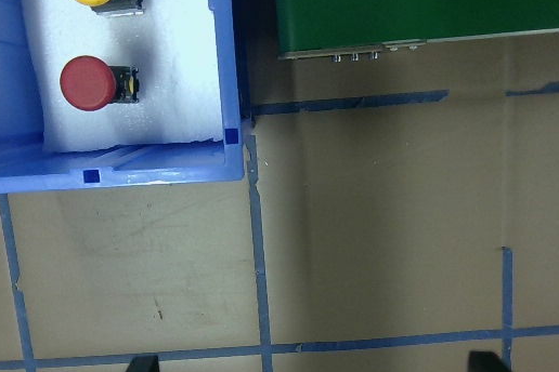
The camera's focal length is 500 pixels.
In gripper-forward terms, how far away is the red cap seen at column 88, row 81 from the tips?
about 0.204 m
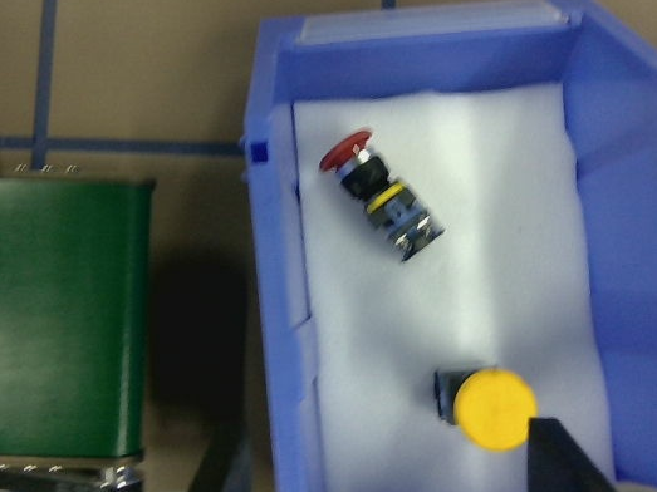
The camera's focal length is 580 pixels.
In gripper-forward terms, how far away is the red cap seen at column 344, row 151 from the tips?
about 0.212 m
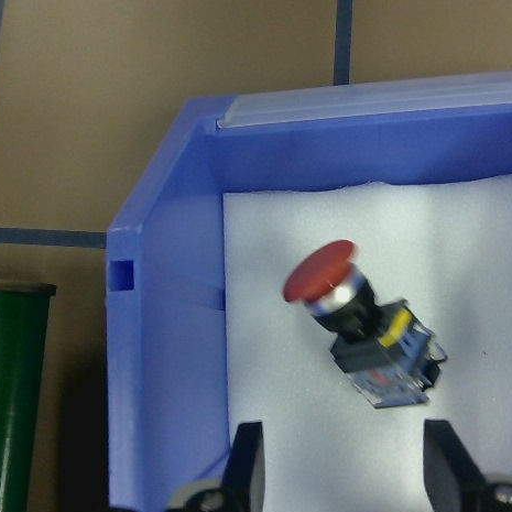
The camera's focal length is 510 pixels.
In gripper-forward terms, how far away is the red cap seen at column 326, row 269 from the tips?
about 0.073 m
